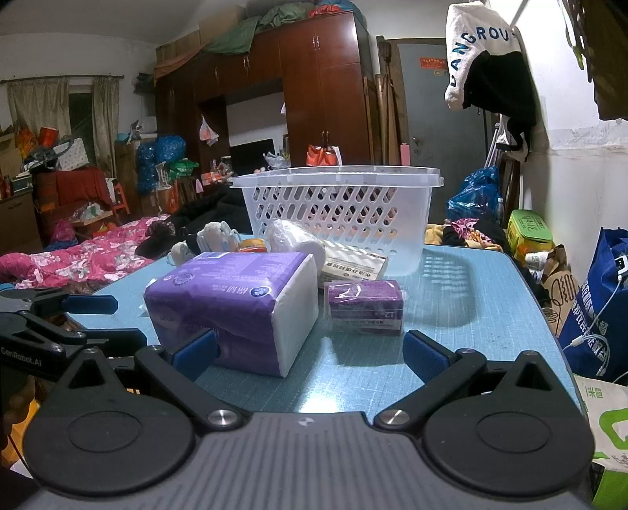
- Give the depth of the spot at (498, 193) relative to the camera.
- About 56.8 in.
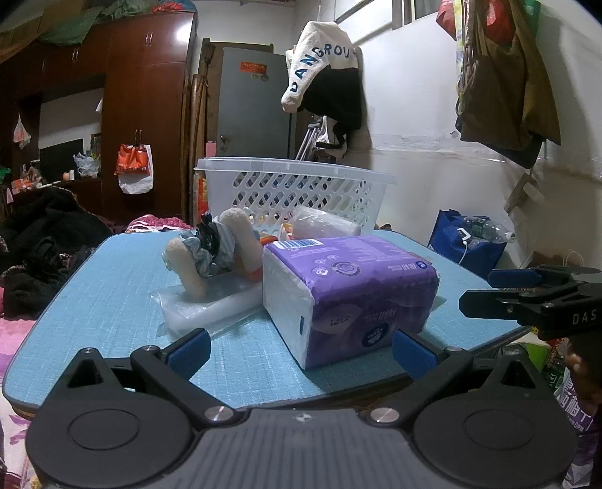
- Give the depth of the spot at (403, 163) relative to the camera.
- About 45.6 in.
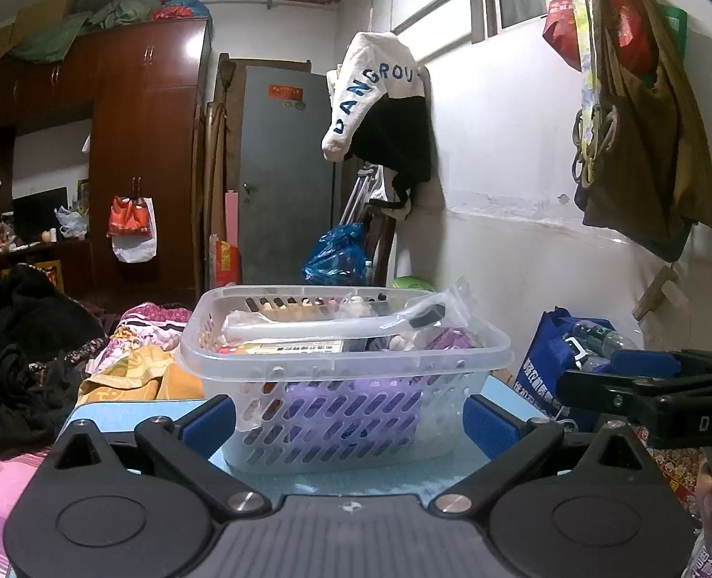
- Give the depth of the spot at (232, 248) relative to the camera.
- About 100.1 in.
